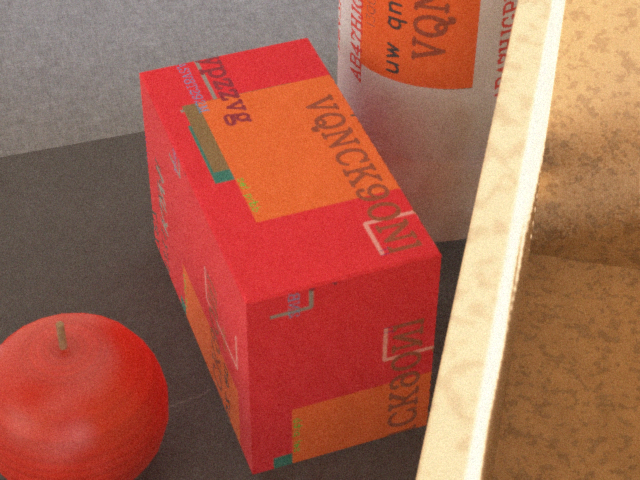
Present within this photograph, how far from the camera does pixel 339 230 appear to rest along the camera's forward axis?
45.5cm

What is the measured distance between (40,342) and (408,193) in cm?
16.3

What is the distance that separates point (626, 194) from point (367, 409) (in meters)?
0.128

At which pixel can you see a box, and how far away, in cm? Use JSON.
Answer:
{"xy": [290, 252], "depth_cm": 44.8}

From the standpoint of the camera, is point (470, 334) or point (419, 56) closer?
point (470, 334)

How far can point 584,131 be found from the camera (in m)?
0.518

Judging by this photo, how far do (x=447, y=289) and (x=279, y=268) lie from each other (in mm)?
125

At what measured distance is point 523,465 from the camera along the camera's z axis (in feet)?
1.600

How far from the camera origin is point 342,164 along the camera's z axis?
18.81 inches

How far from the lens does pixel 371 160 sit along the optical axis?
479mm

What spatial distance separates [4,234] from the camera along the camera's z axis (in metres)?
0.572

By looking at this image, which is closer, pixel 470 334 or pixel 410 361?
pixel 470 334

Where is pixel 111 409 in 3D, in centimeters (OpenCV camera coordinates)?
(-6.3, 5.1, 44.7)

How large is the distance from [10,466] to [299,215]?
117 mm

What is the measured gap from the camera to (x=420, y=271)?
450 millimetres

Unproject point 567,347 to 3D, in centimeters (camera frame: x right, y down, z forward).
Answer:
(8.8, 3.8, 52.7)

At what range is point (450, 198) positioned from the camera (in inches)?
21.89

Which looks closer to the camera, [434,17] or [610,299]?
[434,17]
